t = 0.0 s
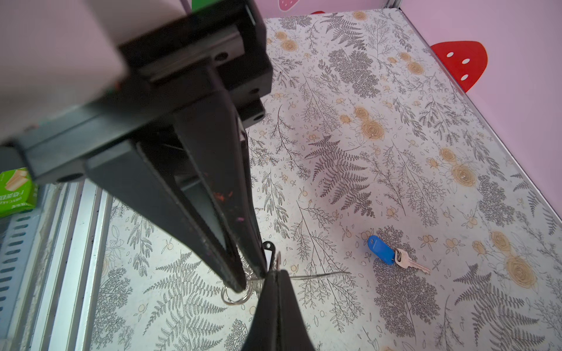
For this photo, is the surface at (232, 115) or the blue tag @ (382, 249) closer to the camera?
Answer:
The surface at (232, 115).
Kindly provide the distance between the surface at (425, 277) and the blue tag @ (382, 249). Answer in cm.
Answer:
7.0 cm.
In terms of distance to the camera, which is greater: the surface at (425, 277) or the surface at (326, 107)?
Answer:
The surface at (326, 107).
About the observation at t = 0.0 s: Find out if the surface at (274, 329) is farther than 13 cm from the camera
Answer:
No.
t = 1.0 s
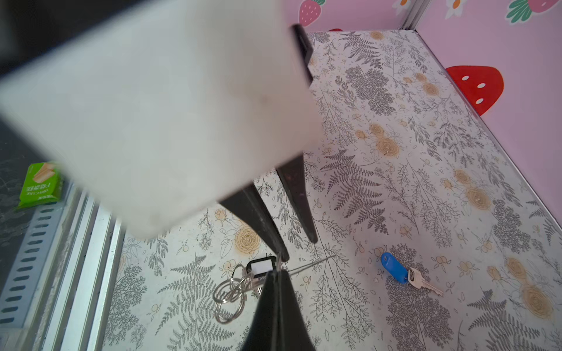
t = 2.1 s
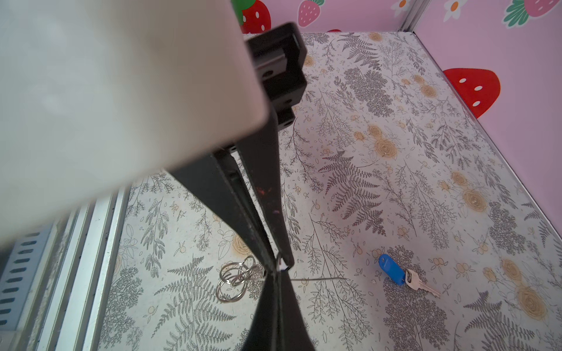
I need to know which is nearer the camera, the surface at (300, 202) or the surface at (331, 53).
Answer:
The surface at (300, 202).
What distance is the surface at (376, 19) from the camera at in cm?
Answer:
60.3 cm.
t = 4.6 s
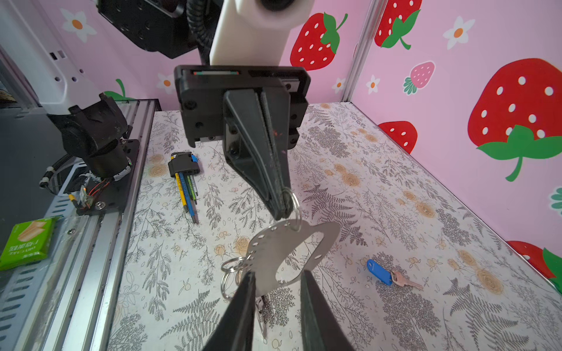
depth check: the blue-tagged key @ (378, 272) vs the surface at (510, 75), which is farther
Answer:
The surface at (510, 75).
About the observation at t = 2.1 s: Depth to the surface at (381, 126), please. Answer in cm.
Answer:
41.8 cm.
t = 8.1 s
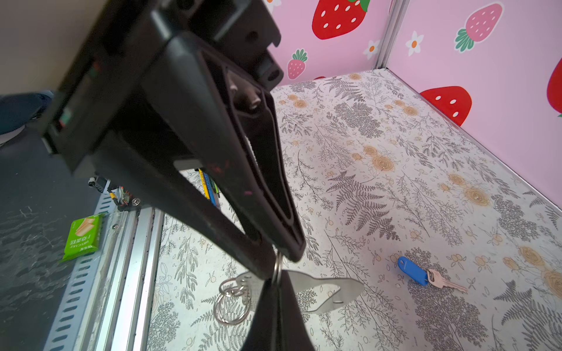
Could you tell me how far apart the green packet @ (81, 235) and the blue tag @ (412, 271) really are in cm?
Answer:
54.9 cm.
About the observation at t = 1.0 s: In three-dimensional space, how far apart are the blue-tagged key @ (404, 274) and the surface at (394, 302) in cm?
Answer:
3.9 cm.
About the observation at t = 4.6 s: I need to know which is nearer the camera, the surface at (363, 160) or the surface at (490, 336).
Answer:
The surface at (490, 336).
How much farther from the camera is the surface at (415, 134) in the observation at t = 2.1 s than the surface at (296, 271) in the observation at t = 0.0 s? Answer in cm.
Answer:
13.6 cm.
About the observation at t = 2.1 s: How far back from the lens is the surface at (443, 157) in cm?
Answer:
39.3 cm.
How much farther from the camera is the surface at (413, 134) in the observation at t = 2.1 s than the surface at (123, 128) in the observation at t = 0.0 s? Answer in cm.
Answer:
35.0 cm.
